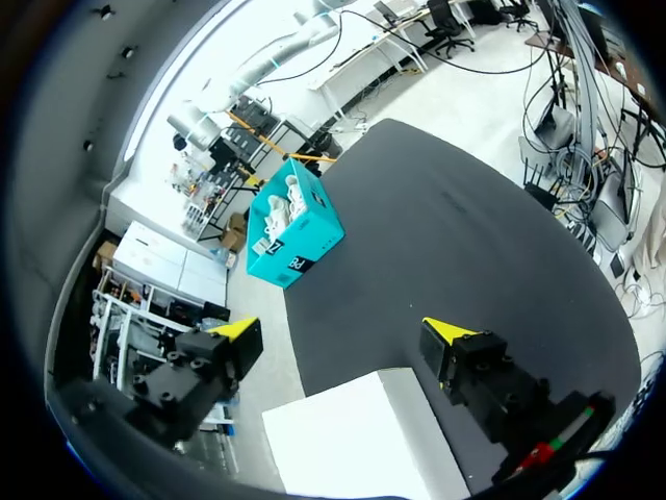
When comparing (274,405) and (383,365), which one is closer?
(383,365)

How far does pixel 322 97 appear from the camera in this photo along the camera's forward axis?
8.825 ft

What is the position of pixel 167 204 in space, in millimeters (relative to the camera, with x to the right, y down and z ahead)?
(-2921, -686, 2850)

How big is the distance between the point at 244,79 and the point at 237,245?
126.86 inches

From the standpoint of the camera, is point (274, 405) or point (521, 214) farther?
point (274, 405)

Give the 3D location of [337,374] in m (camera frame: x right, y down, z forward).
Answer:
(-0.001, 0.304, 0.451)

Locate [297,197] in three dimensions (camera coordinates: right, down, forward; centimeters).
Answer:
(-14.1, -16.2, 72.9)

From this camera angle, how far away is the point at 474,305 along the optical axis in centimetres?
33.0

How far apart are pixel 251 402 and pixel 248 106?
3360 mm

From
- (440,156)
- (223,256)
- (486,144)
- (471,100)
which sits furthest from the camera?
(223,256)

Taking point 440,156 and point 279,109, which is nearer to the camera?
point 440,156

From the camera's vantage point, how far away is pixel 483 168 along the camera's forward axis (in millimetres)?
416

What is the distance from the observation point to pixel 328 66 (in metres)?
2.367

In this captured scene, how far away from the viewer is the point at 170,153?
2.435m

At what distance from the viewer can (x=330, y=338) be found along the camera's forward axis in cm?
51.5

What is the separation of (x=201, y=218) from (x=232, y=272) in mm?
1039

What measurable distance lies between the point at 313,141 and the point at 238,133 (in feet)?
3.564

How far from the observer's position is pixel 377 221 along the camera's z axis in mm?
579

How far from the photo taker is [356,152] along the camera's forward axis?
2.634 feet

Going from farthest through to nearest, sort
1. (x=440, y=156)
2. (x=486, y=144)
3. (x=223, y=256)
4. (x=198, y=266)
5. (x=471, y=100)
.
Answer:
1. (x=223, y=256)
2. (x=198, y=266)
3. (x=471, y=100)
4. (x=486, y=144)
5. (x=440, y=156)

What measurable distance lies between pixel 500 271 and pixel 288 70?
3.281m

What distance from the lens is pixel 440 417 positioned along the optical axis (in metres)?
0.268

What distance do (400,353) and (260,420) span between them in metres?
2.035
